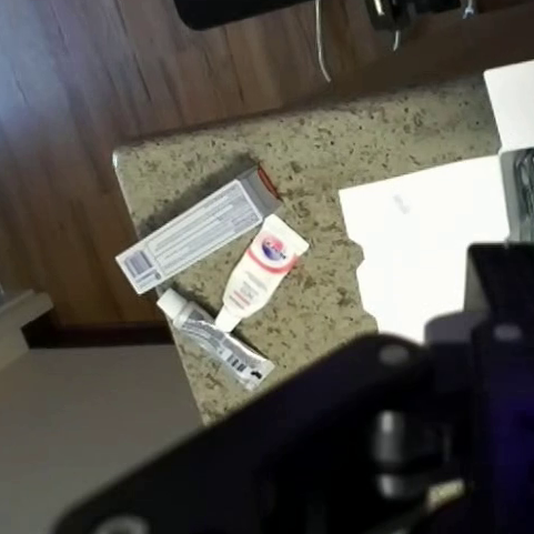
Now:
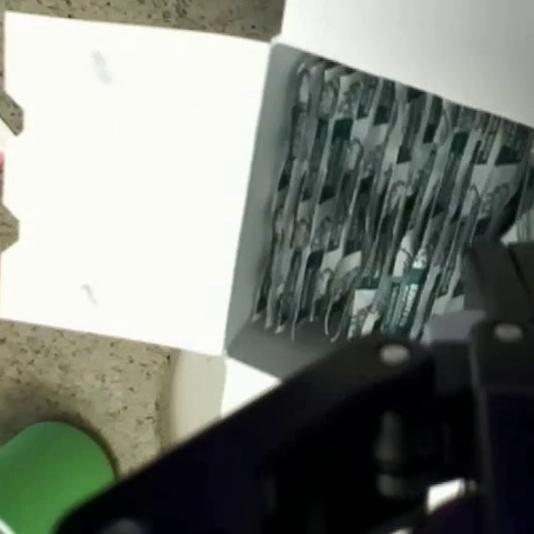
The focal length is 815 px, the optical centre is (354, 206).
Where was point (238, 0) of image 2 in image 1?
[461, 106]
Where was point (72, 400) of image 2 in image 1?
hidden
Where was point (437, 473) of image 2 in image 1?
on the gripper
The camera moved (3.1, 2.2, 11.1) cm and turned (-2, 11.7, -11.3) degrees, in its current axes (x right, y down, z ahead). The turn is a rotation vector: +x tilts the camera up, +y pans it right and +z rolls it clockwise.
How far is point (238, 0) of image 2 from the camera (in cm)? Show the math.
In image 1: (461, 106)
Lens distortion: small
Corrected for the turn = (461, 106) rotated by (2, -11.7, 11.3) degrees = (315, 85)
Disparity in y = 85 - 0 = 85 px
Pixels from centre = 85 - 206 = -121 px
Depth = (focal length × move down - pixels from centre × move ahead) / disparity = (815 × 2.2 - (-121) × 11.1) / 85 = (1793 - (-1343.1)) / 85 = 3136.1 / 85 = 36.9 cm
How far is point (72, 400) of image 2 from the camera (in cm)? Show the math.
In image 1: hidden, so can't triangulate
Depth ≈ 48.1 cm
